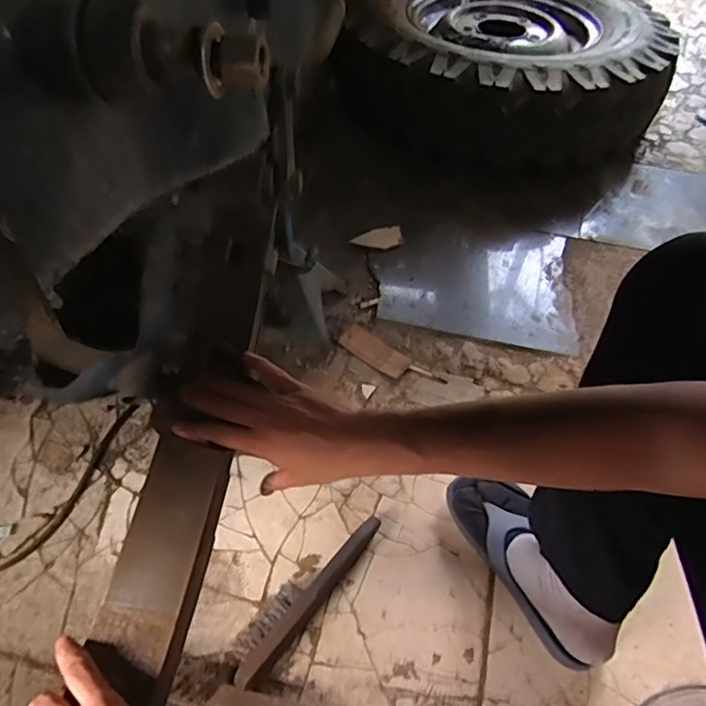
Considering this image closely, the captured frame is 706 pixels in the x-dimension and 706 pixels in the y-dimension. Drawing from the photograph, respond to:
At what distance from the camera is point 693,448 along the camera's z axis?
1.012 ft

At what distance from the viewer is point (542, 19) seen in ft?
4.018

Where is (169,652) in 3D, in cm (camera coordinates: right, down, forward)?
(-13.5, 22.2, 41.3)

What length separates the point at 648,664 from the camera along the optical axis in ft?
1.933

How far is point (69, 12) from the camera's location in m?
0.195

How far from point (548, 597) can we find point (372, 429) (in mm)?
301

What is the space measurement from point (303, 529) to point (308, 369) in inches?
10.54

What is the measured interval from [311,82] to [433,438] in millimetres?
877

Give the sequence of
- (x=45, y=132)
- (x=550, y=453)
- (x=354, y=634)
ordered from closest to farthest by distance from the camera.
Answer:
(x=45, y=132), (x=550, y=453), (x=354, y=634)

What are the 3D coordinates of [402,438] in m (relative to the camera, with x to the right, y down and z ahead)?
(0.039, 0.066, 0.426)

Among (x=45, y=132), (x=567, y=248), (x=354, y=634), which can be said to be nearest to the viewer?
(x=45, y=132)

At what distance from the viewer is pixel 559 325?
90.3cm

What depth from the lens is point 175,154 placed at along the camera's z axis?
0.343 metres

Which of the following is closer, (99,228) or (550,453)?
(99,228)

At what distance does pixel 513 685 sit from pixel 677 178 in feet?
3.308

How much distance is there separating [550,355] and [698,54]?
1.008m

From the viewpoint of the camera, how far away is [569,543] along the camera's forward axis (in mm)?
536

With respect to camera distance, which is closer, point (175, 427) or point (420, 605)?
point (175, 427)

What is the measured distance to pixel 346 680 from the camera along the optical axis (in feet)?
1.985

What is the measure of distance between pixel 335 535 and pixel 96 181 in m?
0.553

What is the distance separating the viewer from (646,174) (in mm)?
1099

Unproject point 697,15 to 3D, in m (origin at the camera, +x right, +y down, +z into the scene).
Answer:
(0.892, -0.871, 1.385)

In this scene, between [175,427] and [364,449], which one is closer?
[364,449]
